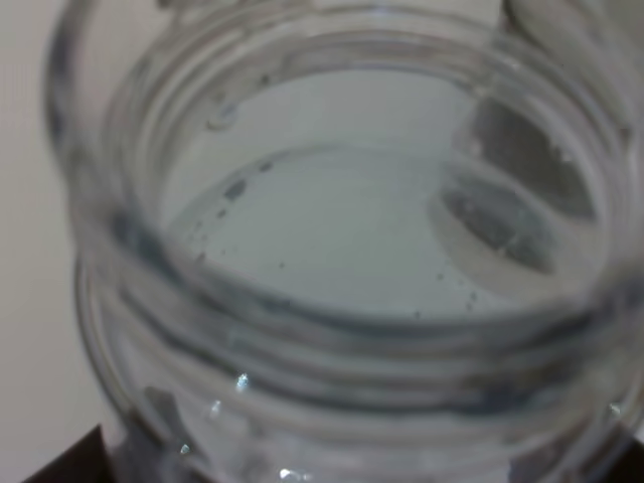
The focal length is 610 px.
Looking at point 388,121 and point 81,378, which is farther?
point 388,121

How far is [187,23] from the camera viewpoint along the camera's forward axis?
0.205 meters

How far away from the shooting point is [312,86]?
217 mm

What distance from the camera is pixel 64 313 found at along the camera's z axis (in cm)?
16.6

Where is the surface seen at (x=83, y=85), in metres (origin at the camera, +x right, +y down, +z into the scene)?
(-0.075, -0.048, 0.194)

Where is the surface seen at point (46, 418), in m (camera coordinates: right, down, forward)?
(-0.069, 0.045, 0.155)

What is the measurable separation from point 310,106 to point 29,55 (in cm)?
9.1

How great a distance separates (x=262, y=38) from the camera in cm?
21.1

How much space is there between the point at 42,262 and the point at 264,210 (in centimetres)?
6.6

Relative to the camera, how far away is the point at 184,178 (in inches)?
7.81

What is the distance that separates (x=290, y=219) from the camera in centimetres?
19.6

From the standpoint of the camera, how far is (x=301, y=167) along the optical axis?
20.8cm

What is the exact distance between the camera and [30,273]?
16.9 centimetres

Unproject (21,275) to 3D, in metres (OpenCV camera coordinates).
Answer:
(-0.082, 0.010, 0.169)

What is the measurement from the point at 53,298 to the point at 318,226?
7.9cm

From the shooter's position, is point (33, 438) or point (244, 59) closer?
point (33, 438)

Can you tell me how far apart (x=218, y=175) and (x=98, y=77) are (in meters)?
0.048

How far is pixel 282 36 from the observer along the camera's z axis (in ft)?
0.700

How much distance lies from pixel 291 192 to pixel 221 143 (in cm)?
2.9
